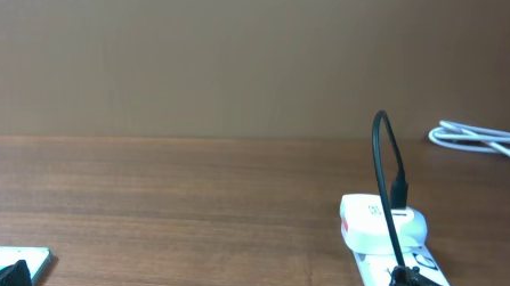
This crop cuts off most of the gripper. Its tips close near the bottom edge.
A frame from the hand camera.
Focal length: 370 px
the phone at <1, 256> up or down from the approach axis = down
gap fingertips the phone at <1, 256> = 354 mm
